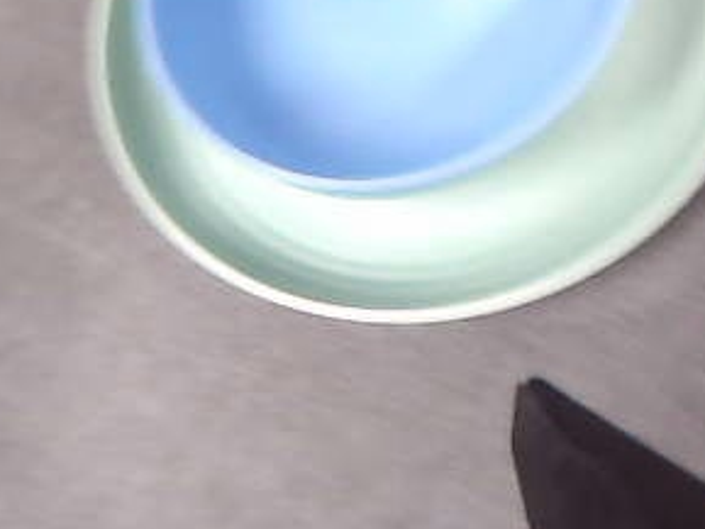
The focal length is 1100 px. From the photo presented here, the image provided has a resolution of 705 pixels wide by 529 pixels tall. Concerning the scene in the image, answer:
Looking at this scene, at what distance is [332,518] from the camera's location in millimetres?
324

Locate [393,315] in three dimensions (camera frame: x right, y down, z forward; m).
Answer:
(0.011, 0.014, 0.316)

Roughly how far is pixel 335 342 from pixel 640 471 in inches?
9.23

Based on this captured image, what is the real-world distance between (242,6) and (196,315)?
0.335 ft

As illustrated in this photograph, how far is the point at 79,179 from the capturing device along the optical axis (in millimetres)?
366

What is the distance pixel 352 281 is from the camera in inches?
13.11

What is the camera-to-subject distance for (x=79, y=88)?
1.230 feet

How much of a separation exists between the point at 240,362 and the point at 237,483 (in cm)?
3.6

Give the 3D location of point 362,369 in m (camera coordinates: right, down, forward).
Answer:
(0.003, 0.031, 0.334)

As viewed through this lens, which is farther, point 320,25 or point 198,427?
point 320,25

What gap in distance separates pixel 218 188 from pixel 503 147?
9.3cm

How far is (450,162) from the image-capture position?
0.325 metres

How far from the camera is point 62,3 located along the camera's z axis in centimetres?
38.5

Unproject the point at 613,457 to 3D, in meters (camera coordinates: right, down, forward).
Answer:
(0.024, 0.017, 0.108)

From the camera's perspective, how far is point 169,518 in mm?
330

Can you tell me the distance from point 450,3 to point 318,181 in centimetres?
8.8

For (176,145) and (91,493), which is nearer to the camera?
(91,493)

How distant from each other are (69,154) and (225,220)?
6.4cm

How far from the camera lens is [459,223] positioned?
337 millimetres

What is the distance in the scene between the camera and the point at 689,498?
10.0 centimetres
